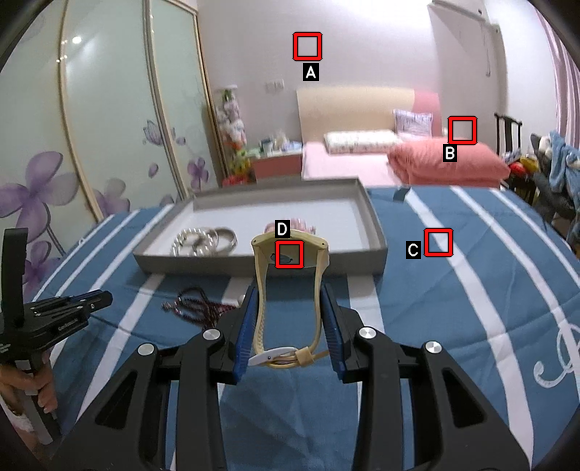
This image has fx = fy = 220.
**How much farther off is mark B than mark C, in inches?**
58.6 inches.

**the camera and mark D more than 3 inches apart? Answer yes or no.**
Yes.

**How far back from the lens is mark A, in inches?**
60.9 inches.

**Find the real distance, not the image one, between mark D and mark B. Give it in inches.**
109.4 inches.

